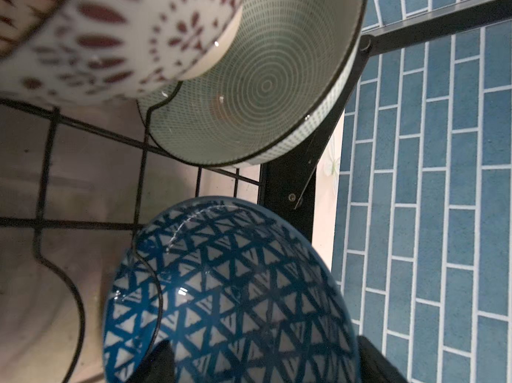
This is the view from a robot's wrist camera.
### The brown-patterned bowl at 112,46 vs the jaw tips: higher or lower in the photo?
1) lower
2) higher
2)

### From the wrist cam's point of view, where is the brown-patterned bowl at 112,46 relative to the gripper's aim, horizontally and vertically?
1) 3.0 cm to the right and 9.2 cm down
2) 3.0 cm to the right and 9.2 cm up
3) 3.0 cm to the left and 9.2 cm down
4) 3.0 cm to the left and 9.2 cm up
4)

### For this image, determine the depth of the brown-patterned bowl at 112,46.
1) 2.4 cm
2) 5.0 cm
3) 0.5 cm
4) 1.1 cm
2)

